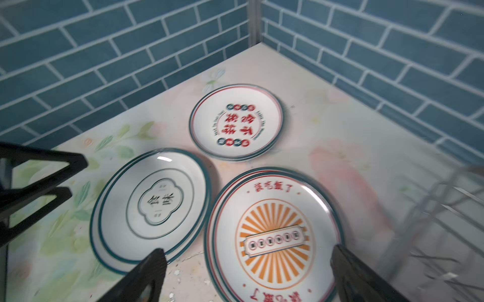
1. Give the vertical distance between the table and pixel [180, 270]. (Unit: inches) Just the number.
0.0
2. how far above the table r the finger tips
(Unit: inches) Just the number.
7.3
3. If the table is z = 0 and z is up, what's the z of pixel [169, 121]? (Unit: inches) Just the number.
0.0
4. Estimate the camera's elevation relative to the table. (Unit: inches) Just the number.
11.5
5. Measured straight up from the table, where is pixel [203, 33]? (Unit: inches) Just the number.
2.5
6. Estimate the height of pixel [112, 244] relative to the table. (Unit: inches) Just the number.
0.8
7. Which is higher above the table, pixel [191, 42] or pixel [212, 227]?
pixel [191, 42]
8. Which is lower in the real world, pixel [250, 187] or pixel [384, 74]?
pixel [250, 187]
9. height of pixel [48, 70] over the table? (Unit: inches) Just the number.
4.5
